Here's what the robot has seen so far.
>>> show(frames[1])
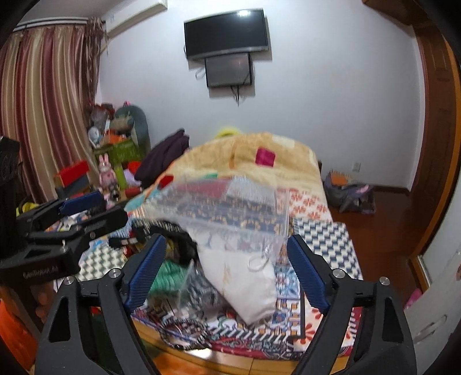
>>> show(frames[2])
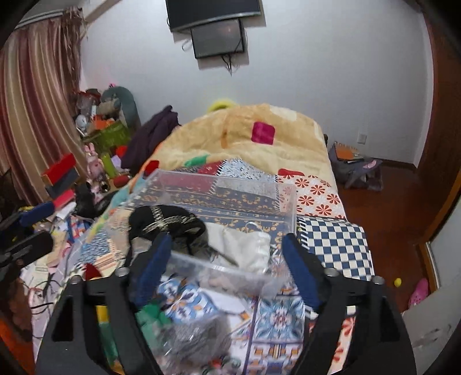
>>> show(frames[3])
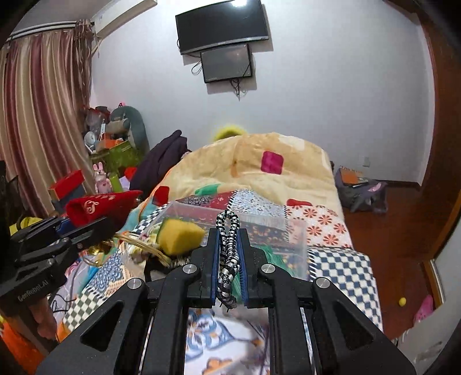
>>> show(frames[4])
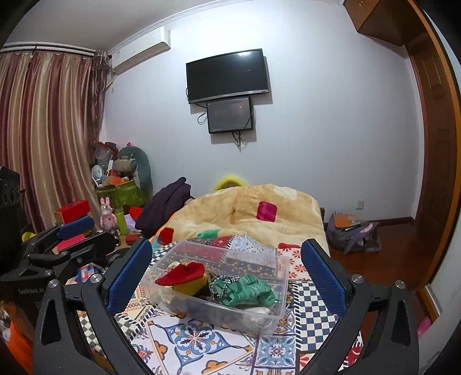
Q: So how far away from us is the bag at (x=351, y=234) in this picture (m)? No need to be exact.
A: About 1.1 m.
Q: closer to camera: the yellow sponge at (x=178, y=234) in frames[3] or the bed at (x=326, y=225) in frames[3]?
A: The yellow sponge.
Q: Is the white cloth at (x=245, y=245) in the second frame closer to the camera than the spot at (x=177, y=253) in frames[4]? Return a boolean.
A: True
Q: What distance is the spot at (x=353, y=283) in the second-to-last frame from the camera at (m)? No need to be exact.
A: About 0.2 m.
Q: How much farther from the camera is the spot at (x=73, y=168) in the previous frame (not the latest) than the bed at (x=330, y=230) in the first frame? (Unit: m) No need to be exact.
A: 1.0 m.
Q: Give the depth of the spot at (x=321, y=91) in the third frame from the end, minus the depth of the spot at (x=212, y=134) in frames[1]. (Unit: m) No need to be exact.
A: -0.5 m.
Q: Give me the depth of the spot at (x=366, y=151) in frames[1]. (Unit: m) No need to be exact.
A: About 1.3 m.
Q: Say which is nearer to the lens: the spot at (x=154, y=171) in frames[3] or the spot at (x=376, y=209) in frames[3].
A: The spot at (x=154, y=171) in frames[3].
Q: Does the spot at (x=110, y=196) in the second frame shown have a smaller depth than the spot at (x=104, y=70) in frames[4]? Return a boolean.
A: True
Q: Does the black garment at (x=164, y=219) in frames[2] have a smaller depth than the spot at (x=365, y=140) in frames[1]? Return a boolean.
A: True
